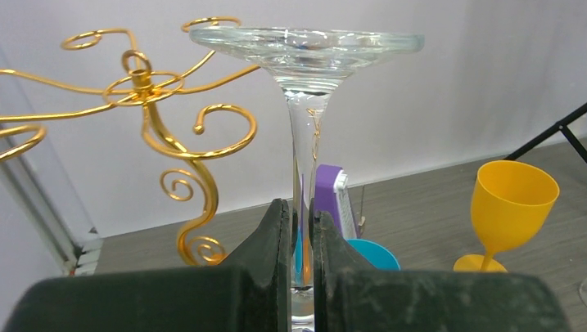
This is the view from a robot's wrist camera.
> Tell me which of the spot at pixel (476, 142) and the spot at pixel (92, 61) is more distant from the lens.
The spot at pixel (476, 142).
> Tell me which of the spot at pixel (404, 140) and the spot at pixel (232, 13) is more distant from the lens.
The spot at pixel (404, 140).
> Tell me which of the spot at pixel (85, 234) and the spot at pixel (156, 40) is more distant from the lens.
The spot at pixel (85, 234).
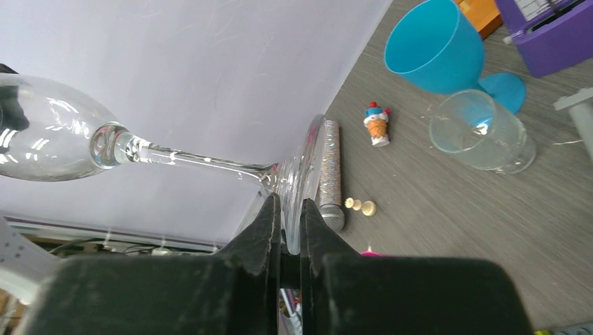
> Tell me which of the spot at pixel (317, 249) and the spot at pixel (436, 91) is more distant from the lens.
The spot at pixel (436, 91).
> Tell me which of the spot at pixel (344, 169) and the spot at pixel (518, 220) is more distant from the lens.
The spot at pixel (344, 169).
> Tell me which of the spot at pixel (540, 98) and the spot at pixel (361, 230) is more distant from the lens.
The spot at pixel (361, 230).
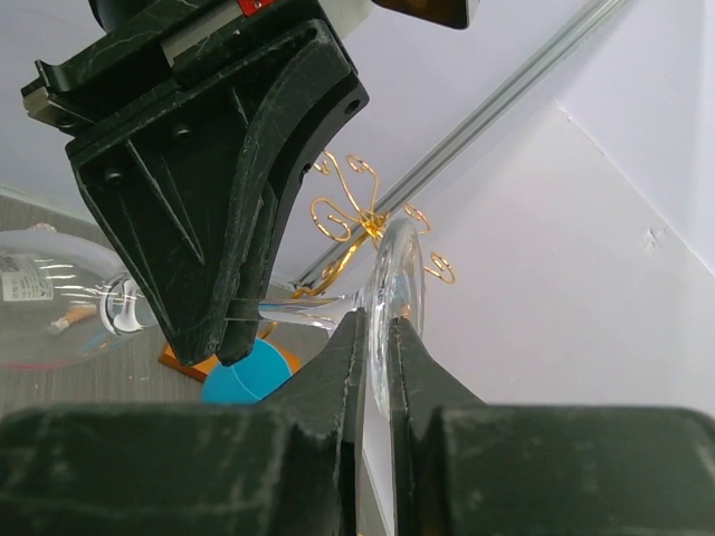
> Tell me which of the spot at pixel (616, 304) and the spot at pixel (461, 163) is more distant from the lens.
The spot at pixel (461, 163).
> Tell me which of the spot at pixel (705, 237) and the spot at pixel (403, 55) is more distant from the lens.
The spot at pixel (403, 55).
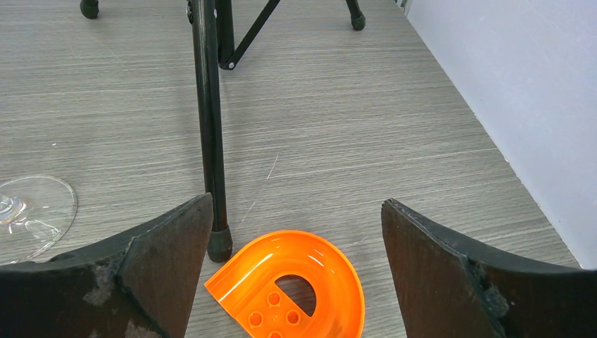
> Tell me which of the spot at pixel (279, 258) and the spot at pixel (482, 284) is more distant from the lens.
The spot at pixel (279, 258).
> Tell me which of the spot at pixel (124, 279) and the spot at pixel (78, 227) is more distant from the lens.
The spot at pixel (78, 227).
